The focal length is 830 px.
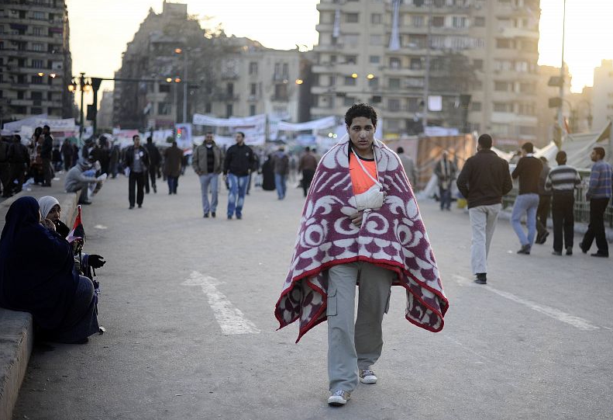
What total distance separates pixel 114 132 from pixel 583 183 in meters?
52.9

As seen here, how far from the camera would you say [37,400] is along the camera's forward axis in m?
4.87

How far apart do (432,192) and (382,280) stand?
25697 millimetres

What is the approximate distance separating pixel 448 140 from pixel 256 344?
26.3 metres

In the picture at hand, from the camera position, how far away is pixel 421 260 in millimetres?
5101

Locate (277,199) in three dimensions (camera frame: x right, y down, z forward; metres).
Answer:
(-0.95, -0.33, 27.39)

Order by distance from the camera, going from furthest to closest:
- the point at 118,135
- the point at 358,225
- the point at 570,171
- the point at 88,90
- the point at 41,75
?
the point at 118,135
the point at 88,90
the point at 41,75
the point at 570,171
the point at 358,225

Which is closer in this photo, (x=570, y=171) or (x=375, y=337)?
(x=375, y=337)

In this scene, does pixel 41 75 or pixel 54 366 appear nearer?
pixel 54 366

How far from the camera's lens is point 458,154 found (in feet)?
104

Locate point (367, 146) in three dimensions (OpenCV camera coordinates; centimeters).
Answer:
(38, -39, 507)

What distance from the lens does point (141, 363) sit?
5706 millimetres

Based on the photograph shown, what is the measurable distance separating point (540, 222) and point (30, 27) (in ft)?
33.9

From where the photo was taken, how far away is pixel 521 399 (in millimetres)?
5038

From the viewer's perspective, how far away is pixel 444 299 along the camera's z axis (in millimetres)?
5144

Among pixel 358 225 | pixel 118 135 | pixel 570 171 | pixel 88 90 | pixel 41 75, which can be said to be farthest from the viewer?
pixel 118 135

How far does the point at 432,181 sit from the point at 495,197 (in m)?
20.0

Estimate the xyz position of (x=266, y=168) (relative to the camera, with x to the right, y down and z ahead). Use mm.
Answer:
(-1521, -1551, 31173)

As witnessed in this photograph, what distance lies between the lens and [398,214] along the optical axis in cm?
503

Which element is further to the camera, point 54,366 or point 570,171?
point 570,171

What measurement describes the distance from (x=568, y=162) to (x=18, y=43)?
17107 mm

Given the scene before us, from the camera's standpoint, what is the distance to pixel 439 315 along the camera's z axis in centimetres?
514

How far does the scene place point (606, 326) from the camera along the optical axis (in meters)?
7.63
